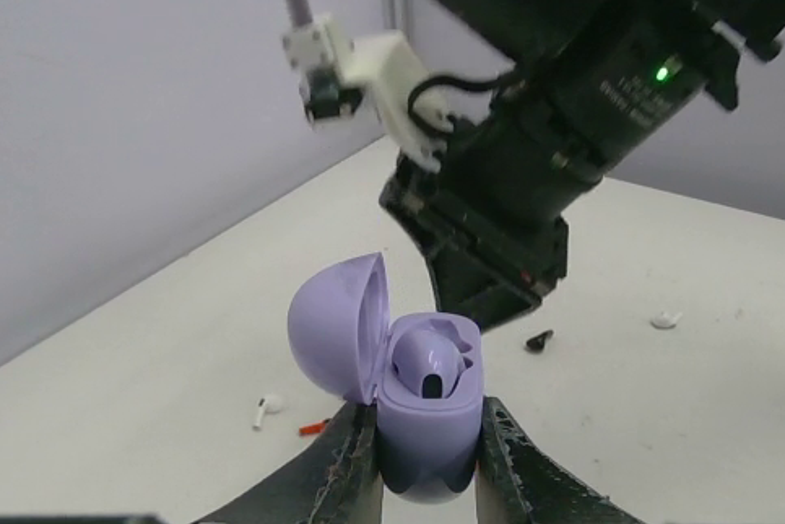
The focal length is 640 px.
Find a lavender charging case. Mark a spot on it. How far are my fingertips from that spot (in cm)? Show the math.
Where the fingertips would meet: at (430, 412), depth ≈ 14.9 cm
Lavender charging case: at (416, 368), depth ≈ 12.1 cm
Forward = object depth - fingertip depth = 12.1 - 14.9 = -2.8 cm
Right of the fingertips ≈ -0.3 cm
Down from the fingertips ≈ -1.2 cm
Distance = √(forward² + right² + down²) = √((-2.8)² + (-0.3)² + (-1.2)²) = 3.1 cm
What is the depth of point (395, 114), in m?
0.291
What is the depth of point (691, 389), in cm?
51.6
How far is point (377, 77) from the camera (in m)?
0.282
